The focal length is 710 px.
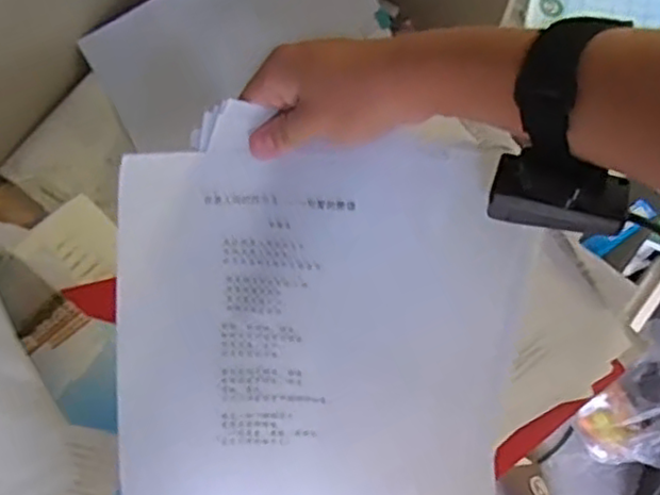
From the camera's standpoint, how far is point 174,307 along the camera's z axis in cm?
45.7

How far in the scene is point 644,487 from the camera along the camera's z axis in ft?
4.310

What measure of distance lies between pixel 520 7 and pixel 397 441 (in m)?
0.561

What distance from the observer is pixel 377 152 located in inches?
17.00

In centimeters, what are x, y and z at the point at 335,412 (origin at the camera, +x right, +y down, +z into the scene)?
(0.3, 11.6, 48.2)

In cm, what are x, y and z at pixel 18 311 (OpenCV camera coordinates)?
(-25.4, 5.3, 56.2)

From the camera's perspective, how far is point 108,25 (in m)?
0.761

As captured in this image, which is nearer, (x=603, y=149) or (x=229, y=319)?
(x=603, y=149)

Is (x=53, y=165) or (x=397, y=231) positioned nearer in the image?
(x=397, y=231)

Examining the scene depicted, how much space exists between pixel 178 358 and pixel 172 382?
1.8 cm

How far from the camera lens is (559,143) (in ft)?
1.158

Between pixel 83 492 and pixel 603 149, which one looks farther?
pixel 83 492

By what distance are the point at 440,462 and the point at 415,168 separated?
0.207m

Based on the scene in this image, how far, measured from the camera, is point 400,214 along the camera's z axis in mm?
437

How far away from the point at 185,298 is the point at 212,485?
13.8cm

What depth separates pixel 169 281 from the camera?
0.451 metres

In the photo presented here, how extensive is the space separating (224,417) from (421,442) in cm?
13.9

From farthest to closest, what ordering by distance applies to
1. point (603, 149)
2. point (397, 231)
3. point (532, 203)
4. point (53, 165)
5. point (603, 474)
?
point (603, 474) > point (53, 165) > point (397, 231) > point (532, 203) > point (603, 149)

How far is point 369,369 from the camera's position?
0.472 m

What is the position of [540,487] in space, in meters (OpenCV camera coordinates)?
(0.398, 0.458, 1.318)

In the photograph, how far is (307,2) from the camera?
76.1 cm

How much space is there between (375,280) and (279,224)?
7.2 cm

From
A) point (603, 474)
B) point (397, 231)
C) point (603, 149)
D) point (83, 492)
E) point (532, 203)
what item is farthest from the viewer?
point (603, 474)
